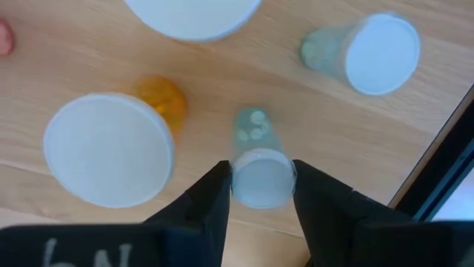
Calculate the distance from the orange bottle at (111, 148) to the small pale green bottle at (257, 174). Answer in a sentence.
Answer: The segment joining the orange bottle at (111, 148) and the small pale green bottle at (257, 174) has a length of 5.5 centimeters.
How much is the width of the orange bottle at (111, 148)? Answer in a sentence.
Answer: The true width of the orange bottle at (111, 148) is 4.3 centimeters.
